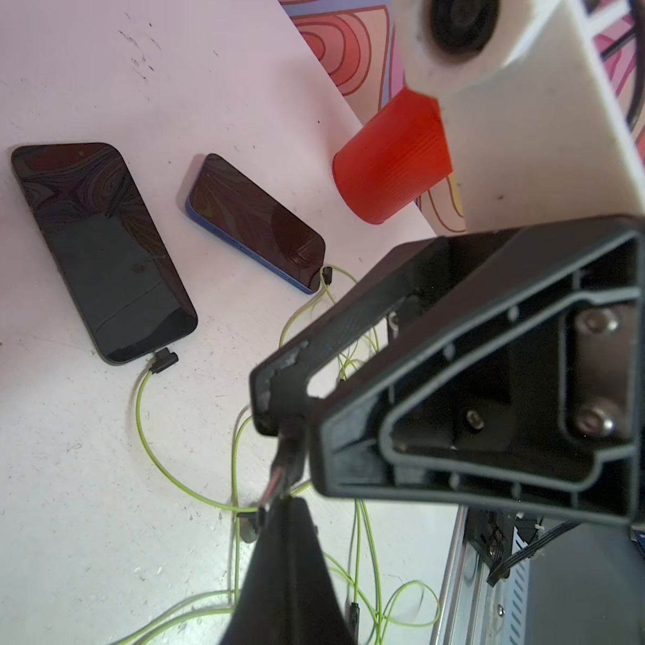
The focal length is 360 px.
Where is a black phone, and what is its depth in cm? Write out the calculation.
Pixel: (104, 240)
Endpoints: (58, 144), (155, 349)
Size in the image = √((155 - 58)² + (349 - 144)²) = 227 px
Actual size ≈ 14.9 cm
Distance = focal length × actual size / size in the image = 360 × 14.9 / 227 = 23.6 cm
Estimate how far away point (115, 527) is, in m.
0.202
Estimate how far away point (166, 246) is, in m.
0.282
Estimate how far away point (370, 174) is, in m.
0.418
